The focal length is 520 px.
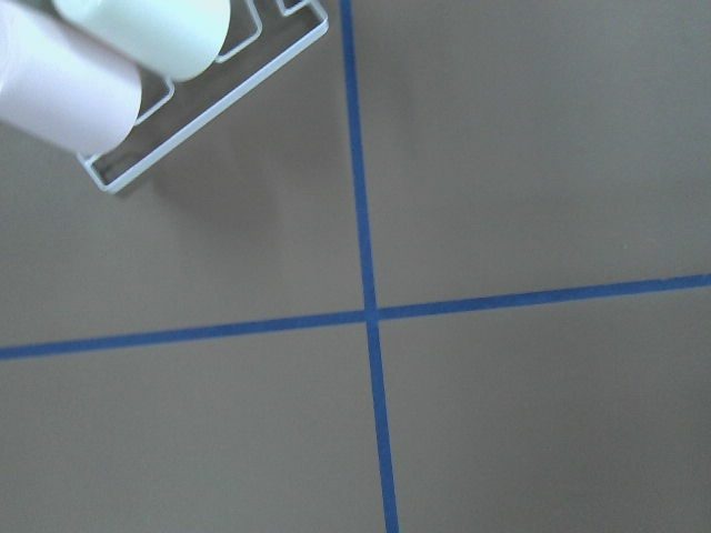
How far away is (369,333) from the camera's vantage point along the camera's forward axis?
411 millimetres

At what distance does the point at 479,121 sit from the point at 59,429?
1.377 feet

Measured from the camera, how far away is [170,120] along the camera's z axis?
429 millimetres

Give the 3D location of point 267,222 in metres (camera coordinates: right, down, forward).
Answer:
(-0.073, -0.038, 0.422)

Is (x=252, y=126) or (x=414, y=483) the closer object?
(x=414, y=483)

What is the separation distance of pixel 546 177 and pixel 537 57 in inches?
4.02

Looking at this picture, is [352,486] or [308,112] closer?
[352,486]

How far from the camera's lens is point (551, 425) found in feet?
1.32

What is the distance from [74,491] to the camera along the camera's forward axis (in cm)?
40.5

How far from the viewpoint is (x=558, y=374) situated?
405 mm

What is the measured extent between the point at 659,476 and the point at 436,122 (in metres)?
0.33

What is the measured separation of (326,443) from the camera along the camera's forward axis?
0.40 metres

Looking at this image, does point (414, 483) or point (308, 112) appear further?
point (308, 112)

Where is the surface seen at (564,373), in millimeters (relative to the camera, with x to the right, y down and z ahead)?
(164, 82, 405)

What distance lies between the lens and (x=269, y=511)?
0.40 m

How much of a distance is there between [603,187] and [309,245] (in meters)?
0.24

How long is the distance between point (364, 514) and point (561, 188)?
302 mm

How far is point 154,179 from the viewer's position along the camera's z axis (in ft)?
1.40

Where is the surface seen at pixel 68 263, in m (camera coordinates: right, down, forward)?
(-0.235, -0.005, 0.422)

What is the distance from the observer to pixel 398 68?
0.43 metres

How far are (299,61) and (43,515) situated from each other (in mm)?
419
